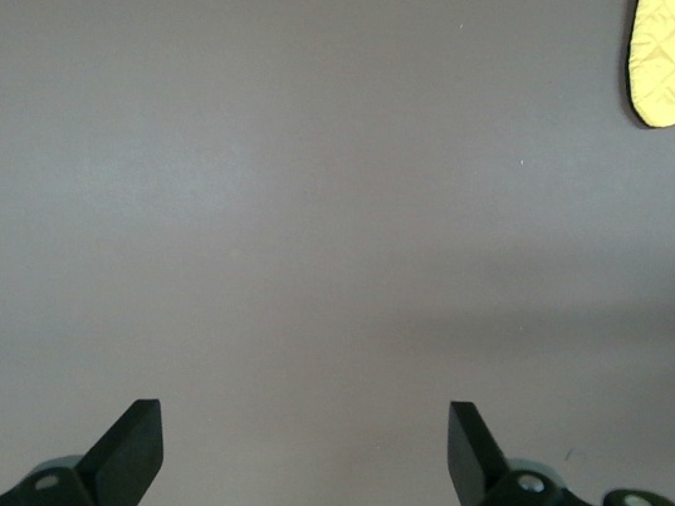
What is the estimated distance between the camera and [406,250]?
60.3cm

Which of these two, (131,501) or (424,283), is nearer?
(131,501)

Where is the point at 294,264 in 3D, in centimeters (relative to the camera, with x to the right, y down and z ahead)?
(-5.3, 1.4, 60.2)

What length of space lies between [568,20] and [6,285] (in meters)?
0.763

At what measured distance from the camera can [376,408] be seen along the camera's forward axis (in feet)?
2.034

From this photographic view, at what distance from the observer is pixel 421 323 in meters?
0.611

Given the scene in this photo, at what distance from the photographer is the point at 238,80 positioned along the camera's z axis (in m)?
0.583

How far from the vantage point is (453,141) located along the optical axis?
0.593 m

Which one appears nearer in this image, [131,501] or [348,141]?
[131,501]

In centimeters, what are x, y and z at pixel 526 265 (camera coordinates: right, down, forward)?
(23.5, 1.6, 60.7)

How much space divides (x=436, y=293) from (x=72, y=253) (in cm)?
45.4

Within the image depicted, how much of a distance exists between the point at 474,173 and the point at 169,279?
0.398 m

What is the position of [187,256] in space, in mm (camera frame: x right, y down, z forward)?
(-184, 5, 600)

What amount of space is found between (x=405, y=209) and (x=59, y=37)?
46.6 centimetres

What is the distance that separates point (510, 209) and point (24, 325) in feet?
2.045

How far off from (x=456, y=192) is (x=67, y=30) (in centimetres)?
51.0

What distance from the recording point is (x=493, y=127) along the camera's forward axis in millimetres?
592

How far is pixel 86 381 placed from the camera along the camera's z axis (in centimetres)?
61.2

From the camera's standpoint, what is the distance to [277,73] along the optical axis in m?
0.583

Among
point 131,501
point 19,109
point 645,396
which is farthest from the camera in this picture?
point 645,396

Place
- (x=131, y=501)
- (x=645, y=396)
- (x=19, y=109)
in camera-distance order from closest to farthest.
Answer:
1. (x=131, y=501)
2. (x=19, y=109)
3. (x=645, y=396)

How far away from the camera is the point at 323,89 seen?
23.06 inches
